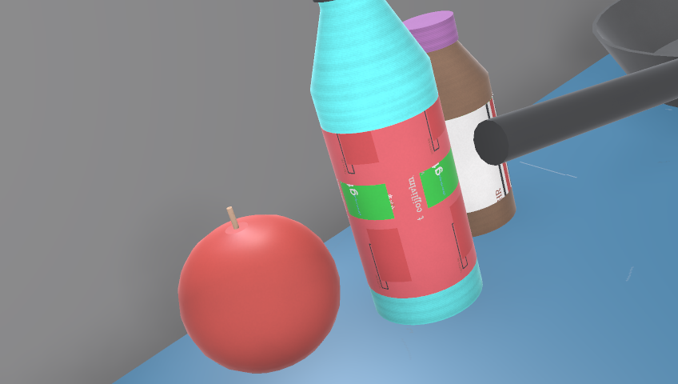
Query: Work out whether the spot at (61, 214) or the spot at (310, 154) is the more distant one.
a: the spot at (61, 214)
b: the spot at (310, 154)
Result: b
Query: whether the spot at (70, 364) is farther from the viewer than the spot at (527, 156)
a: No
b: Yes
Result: a
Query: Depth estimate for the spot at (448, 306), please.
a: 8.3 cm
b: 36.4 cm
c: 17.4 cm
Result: b
